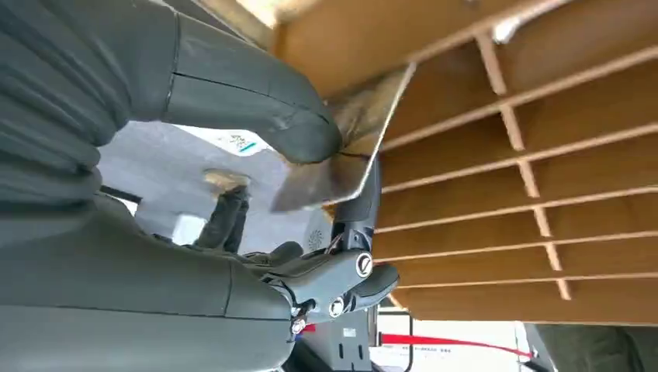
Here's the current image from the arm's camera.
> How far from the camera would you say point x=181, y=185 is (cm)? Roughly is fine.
223 centimetres
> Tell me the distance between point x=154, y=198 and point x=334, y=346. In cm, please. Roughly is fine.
196 centimetres
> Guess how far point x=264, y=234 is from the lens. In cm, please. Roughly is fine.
306 centimetres
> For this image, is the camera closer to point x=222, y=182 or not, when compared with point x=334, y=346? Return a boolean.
False
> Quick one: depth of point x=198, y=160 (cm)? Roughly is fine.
190 centimetres
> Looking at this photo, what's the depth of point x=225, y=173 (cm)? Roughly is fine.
202 centimetres
